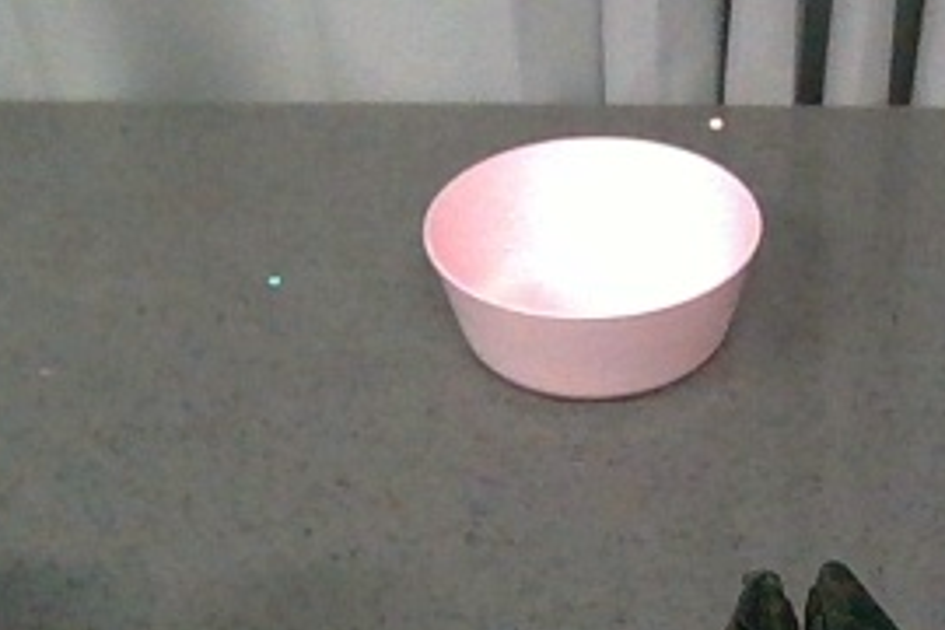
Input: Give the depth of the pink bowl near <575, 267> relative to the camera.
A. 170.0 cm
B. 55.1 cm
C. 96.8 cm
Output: B. 55.1 cm
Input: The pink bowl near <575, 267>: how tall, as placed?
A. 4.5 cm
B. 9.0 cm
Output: A. 4.5 cm
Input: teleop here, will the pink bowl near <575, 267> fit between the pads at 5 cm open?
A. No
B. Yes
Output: A. No
